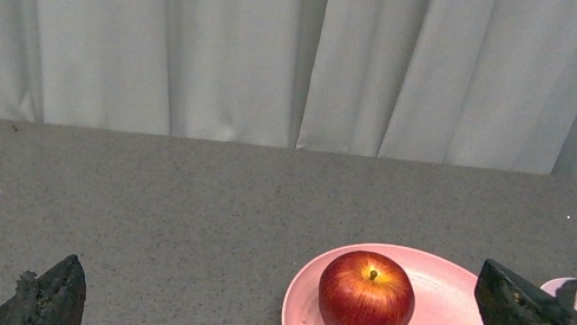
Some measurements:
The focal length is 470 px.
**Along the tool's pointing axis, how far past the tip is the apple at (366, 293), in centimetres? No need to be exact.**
about 21 centimetres

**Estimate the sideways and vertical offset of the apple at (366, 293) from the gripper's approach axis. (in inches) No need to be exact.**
right: 4 inches, down: 8 inches

